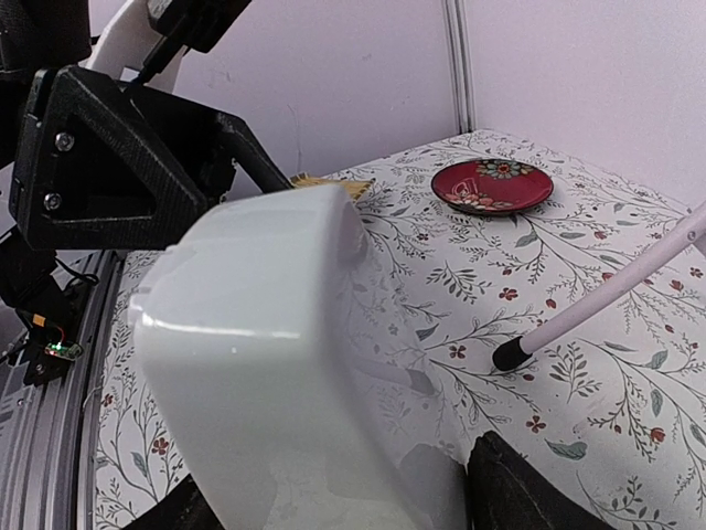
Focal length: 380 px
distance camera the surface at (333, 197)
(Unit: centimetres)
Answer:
6.3 cm
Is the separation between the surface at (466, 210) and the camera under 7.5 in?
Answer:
no
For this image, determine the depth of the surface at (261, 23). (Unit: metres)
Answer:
0.508 m
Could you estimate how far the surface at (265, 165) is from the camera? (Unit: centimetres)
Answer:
15.2 cm
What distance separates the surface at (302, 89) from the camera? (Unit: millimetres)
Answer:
590 mm
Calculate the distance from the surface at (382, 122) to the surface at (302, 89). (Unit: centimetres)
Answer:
16.7 cm
